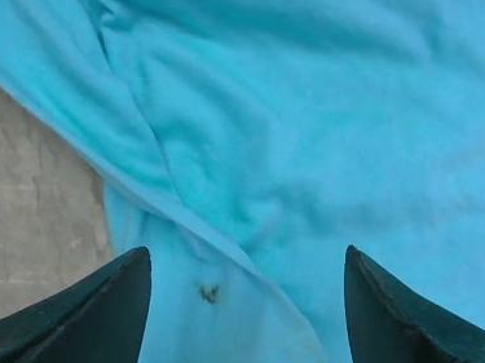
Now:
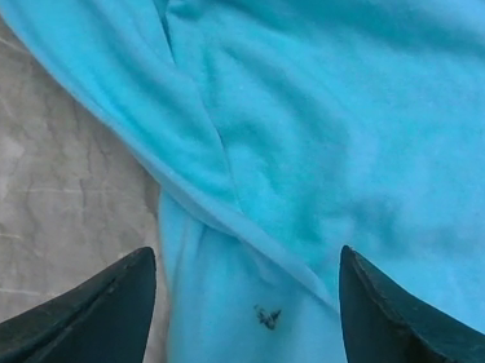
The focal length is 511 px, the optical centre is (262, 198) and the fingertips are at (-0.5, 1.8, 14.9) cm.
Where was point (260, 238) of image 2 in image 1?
[194, 221]
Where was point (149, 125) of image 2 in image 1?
[90, 126]
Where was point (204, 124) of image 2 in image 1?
[139, 123]
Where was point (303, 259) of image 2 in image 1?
[235, 238]
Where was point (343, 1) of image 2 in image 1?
[254, 11]
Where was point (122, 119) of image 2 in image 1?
[66, 121]
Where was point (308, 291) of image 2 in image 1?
[241, 267]
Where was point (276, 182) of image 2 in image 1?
[208, 171]
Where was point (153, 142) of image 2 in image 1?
[94, 141]
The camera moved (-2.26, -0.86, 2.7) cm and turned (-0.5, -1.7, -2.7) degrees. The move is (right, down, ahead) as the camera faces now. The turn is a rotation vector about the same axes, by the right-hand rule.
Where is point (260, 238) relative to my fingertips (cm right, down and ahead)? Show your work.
In image 1: (194, 221)
Lens distortion: small
Without the rotation = (194, 221) rotated by (0.5, 1.7, 2.7) degrees = (208, 214)
Shift in x = 208 - 260 = -52 px
Pixels from centre = 208 - 262 = -54 px
Depth = (focal length · move right - pixels from centre · move ahead) / shift = (511 · (-2.26) - (-54) · 2.7) / (-52) = (-1154.86 - (-145.8)) / (-52) = -1009.06 / (-52) = 19.4 cm
Right of the camera = (x - centre x) · depth / focal length = (260 - 262) · 19.4 / 511 = -0.1 cm
Down from the camera = (y - centre y) · depth / focal length = (238 - 198) · 19.4 / 511 = 1.5 cm
From the fingertips = (right, down, depth) - fingertips = (-0.1, 1.5, 19.4) - (-0.5, 1.8, 14.9) = (0.4, -0.3, 4.5) cm
Is that point where the fingertips would close? no
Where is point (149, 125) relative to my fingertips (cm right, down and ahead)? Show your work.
In image 1: (90, 126)
Lens distortion: small
Without the rotation = (90, 126) rotated by (0.5, 1.7, 2.7) degrees = (110, 115)
Shift in x = 110 - 149 = -39 px
Pixels from centre = 110 - 262 = -152 px
Depth = (focal length · move right - pixels from centre · move ahead) / shift = (511 · (-2.26) - (-152) · 2.7) / (-39) = (-1154.86 - (-410.4)) / (-39) = -744.46 / (-39) = 19.1 cm
Right of the camera = (x - centre x) · depth / focal length = (149 - 262) · 19.1 / 511 = -4.2 cm
Down from the camera = (y - centre y) · depth / focal length = (125 - 198) · 19.1 / 511 = -2.7 cm
From the fingertips = (right, down, depth) - fingertips = (-4.2, -2.7, 19.1) - (-0.5, 1.8, 14.9) = (-3.7, -4.5, 4.2) cm
Is that point where the fingertips would close? no
